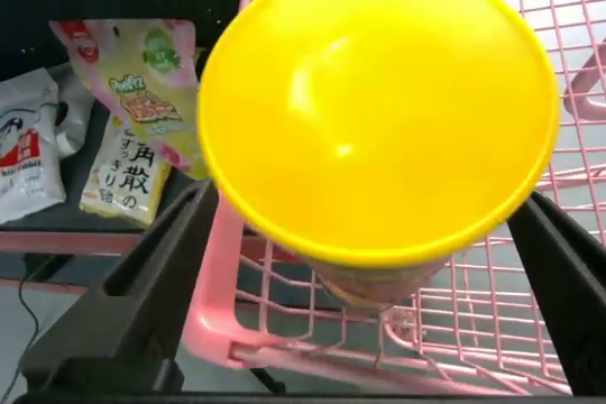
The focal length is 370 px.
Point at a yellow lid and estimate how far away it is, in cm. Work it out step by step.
Pixel: (376, 124)
Edges: (199, 132), (558, 132)
Size in the image = 558 − 199 = 359 px
Real size ≈ 6.4 cm
Depth = focal length × real size ÷ size in the image = 370 × 6.4 ÷ 359 = 6.6 cm
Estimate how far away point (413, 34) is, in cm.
7.4
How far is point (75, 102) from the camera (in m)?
0.573
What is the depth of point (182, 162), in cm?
41.4
